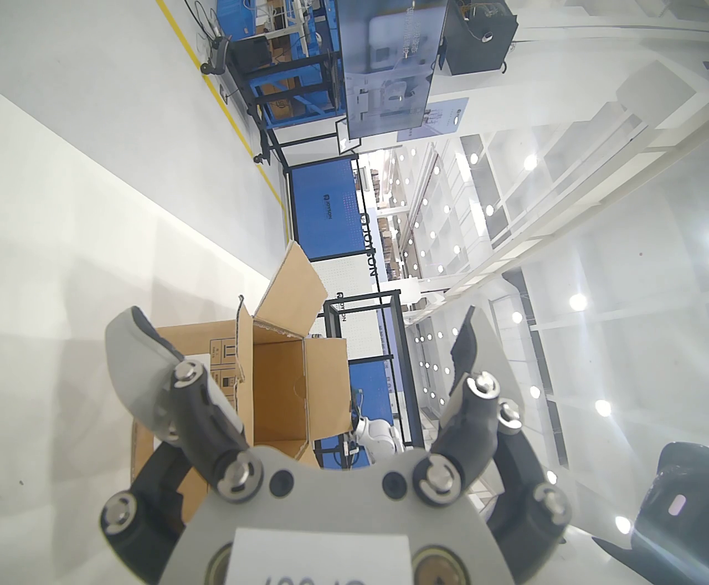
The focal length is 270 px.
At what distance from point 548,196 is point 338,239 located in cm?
361.6

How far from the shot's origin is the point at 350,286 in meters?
3.433

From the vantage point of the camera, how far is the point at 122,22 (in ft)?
3.566

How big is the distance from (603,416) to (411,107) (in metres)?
5.365

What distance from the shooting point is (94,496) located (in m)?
0.251

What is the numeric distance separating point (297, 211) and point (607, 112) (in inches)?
180.36

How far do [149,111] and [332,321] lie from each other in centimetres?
140.2

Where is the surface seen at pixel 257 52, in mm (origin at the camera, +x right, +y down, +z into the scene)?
(-666, -2008, 2070)

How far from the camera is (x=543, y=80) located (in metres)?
2.937

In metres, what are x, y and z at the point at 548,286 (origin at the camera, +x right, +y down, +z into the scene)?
(3.752, -0.198, 4.622)

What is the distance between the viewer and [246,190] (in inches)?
93.56

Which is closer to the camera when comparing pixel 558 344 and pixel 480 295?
pixel 558 344

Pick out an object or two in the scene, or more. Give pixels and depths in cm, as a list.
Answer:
- large screen [388,65]: 224.4 cm

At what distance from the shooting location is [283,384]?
61.0 cm

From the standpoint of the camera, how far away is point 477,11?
7.720 ft

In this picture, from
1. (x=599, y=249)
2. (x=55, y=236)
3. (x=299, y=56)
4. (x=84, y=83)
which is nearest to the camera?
(x=55, y=236)

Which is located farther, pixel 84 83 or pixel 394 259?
pixel 394 259

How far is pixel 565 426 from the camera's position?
14.058 feet
